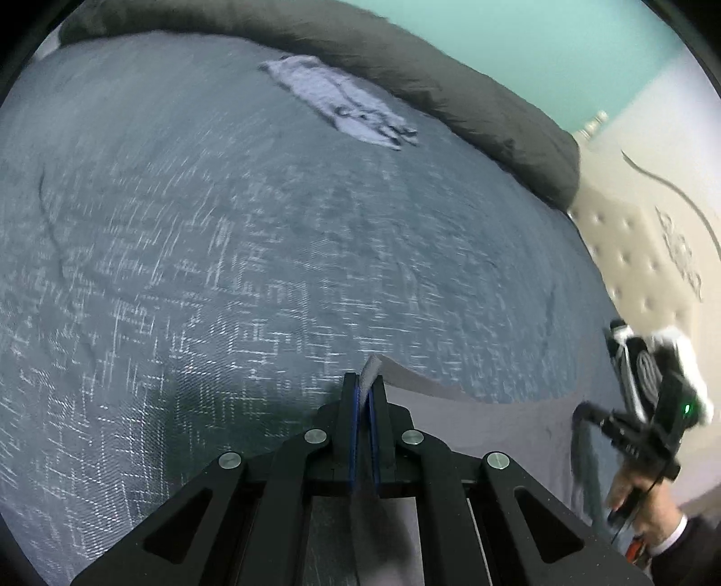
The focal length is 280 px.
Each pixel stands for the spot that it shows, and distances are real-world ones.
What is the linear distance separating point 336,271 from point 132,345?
0.127m

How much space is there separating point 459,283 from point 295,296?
160mm

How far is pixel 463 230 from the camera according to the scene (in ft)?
1.013

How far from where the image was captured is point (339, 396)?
0.136m

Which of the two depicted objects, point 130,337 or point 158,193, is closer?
point 130,337

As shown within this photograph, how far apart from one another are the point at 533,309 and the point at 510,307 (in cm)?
7.0

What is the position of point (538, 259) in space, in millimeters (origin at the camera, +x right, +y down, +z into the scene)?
(324, -90, 426)

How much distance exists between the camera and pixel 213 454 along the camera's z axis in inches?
3.62

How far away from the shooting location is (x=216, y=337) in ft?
0.383

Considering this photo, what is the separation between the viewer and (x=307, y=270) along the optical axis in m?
0.163

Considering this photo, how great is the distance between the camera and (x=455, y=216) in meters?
0.316

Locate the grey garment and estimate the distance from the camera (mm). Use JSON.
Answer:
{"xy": [473, 428], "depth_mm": 155}

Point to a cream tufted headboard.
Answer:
(631, 253)

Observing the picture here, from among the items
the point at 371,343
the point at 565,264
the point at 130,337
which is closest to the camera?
the point at 130,337

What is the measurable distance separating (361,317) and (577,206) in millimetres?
1124

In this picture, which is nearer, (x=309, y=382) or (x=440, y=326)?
(x=309, y=382)

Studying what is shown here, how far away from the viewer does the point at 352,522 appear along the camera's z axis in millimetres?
103

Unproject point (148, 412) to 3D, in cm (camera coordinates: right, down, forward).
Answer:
(-8.8, 4.3, 8.4)

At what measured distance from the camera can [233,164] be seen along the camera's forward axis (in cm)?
17.0
